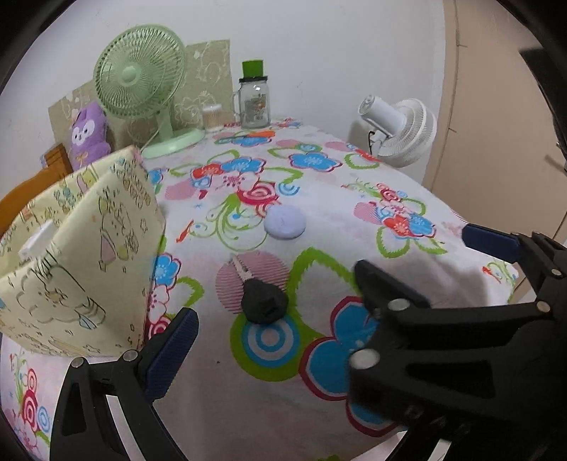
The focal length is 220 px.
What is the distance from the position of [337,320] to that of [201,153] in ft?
1.28

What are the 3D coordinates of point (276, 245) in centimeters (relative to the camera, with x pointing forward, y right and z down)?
(19.0, -0.8, -0.2)

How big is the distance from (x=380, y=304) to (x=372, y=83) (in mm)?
914

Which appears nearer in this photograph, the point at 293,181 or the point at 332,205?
the point at 332,205

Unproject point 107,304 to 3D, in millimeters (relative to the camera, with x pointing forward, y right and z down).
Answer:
(88, -99, 31)

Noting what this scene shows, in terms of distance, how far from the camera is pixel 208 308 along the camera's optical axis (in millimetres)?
145

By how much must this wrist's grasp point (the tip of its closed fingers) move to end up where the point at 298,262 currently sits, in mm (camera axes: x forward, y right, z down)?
(45, 10, -23)

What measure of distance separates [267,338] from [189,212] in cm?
17.1

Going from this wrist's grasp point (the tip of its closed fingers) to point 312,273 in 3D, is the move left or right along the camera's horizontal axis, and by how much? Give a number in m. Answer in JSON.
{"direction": "right", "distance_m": 0.021}

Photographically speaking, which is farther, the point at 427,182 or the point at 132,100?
the point at 427,182

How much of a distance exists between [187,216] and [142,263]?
0.10 meters

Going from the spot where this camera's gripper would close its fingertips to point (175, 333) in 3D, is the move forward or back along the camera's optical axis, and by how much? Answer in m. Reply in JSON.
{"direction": "back", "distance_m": 0.047}

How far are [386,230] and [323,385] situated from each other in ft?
0.51

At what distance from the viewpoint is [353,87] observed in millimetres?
621

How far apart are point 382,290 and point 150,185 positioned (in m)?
0.21

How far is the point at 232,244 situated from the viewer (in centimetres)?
19.2

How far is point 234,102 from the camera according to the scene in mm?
534

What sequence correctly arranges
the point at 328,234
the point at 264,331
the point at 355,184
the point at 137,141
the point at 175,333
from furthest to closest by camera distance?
1. the point at 137,141
2. the point at 355,184
3. the point at 328,234
4. the point at 264,331
5. the point at 175,333

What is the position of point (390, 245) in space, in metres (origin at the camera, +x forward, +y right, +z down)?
(0.187, 0.098, -0.003)

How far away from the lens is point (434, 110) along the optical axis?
0.79 meters

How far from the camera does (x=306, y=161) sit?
319mm

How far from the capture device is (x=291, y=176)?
0.28 metres

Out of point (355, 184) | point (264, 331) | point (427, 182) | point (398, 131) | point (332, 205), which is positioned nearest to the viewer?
point (264, 331)

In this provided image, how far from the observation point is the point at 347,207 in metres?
0.23

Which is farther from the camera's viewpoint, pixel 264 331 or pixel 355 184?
pixel 355 184

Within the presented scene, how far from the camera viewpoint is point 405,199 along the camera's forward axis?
0.24m

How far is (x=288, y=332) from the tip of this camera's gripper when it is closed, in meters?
0.02
